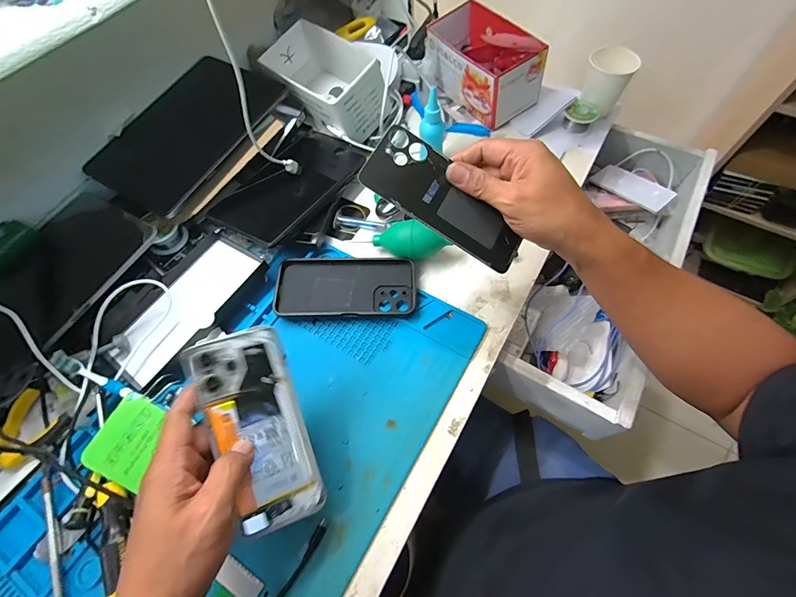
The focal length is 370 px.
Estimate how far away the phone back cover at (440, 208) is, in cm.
34.7
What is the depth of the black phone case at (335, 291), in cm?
46.4
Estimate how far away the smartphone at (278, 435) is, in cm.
31.9
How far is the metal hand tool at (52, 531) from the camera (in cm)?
34.5
